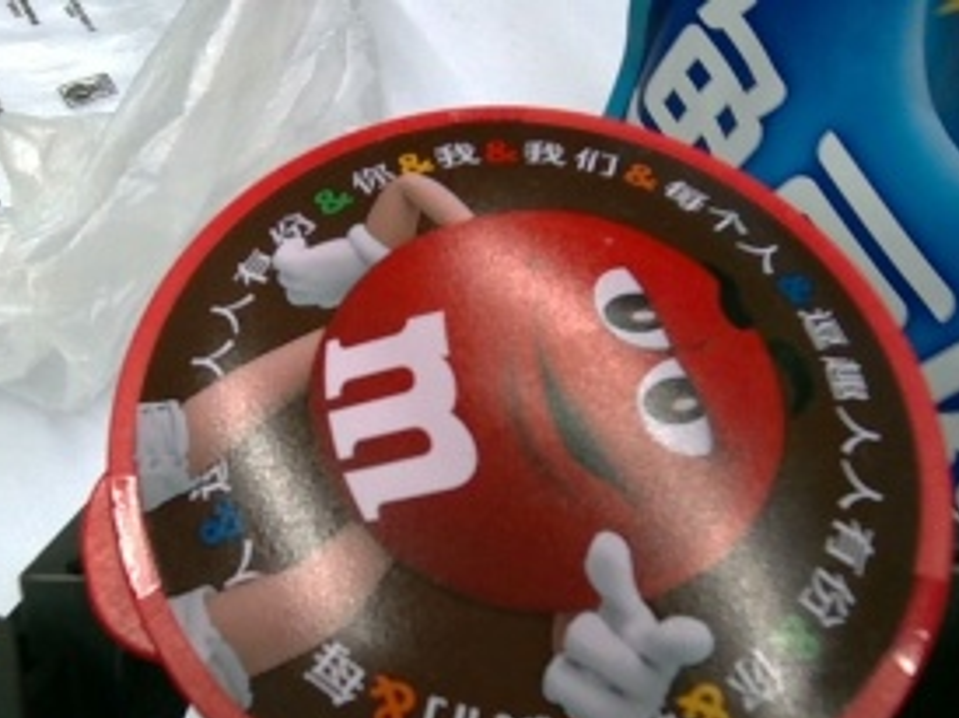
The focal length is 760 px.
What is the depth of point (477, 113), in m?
0.067
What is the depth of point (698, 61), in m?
0.152
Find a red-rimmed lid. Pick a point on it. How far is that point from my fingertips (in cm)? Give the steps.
Where the fingertips would meet: at (471, 465), depth ~ 11.2 cm
Red-rimmed lid: at (526, 464), depth ~ 5.1 cm
Forward = object depth - fingertip depth = 5.1 - 11.2 = -6.1 cm
Right of the fingertips ~ -0.1 cm
Down from the fingertips ~ -0.4 cm
Distance = sqrt(forward**2 + right**2 + down**2) = sqrt((-6.1)**2 + (-0.1)**2 + (-0.4)**2) = 6.1 cm
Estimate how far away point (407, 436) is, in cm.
5.1
